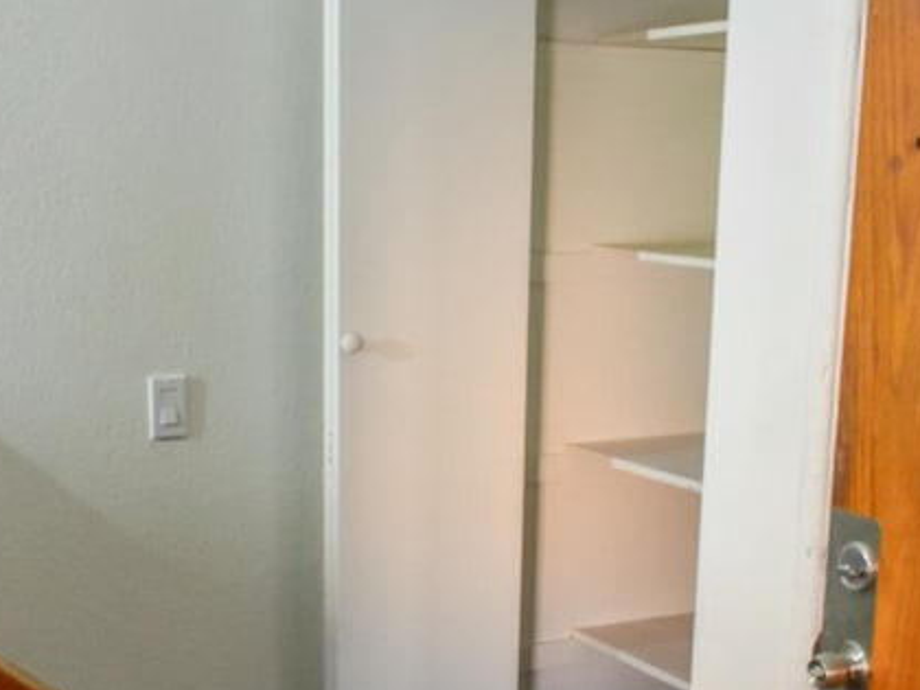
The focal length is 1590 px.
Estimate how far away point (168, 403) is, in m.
2.77
